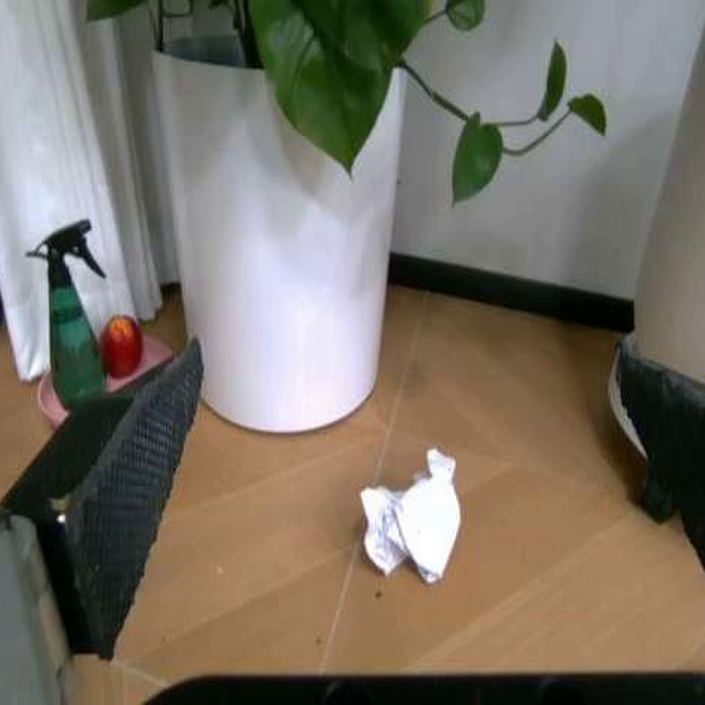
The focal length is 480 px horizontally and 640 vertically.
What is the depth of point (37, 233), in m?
0.77
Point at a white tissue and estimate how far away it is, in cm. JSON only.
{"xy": [415, 520], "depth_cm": 58.6}
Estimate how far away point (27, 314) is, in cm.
79.0
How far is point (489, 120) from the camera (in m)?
1.00
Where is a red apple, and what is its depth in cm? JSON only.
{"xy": [122, 342], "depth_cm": 81.9}
